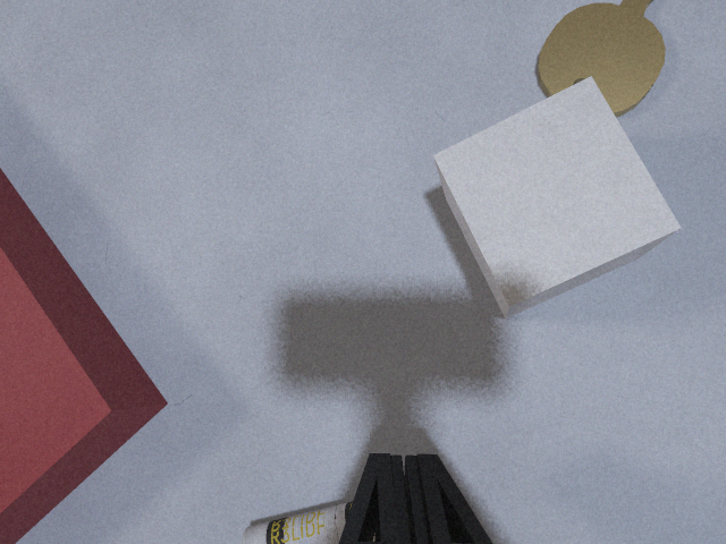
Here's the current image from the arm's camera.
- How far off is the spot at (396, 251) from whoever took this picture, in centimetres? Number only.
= 15.2
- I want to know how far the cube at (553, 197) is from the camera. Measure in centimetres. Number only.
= 11.2
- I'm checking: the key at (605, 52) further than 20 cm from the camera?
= Nope.
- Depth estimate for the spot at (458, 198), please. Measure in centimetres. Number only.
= 11.6
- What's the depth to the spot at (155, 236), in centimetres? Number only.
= 16.7
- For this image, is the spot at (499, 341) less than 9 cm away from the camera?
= Nope.
